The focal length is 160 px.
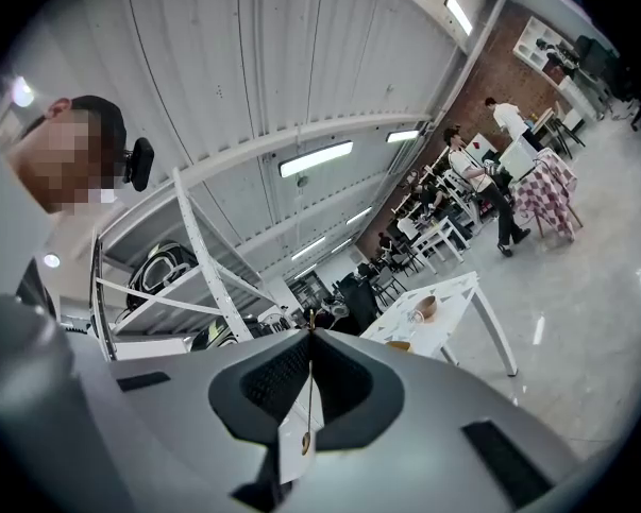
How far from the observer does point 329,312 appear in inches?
73.04

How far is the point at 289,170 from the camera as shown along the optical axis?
1804mm

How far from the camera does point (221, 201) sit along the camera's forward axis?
76.05 inches

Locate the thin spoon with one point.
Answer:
(309, 391)

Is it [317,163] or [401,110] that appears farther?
[401,110]

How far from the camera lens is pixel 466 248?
8.791 ft

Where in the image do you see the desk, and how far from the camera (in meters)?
(453, 288), 0.650 meters

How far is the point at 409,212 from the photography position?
458.2cm

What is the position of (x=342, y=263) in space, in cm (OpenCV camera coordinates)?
(76.0, 25.5, 538.8)

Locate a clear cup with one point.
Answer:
[410, 317]

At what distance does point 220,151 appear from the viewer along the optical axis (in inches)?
53.42

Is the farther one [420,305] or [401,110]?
[401,110]

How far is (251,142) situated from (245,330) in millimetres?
1882

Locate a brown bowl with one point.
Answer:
(428, 304)

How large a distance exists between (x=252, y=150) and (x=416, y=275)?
4356 millimetres

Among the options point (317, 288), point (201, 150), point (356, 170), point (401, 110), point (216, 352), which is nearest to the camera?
point (216, 352)

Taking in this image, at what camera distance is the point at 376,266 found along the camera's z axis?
528.3 centimetres

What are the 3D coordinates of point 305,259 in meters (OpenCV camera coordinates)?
(-0.477, 0.103, 5.095)

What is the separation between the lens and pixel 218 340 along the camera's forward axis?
559 mm

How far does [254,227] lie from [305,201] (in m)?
1.216

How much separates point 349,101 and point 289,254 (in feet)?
13.339

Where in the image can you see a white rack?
(208, 263)
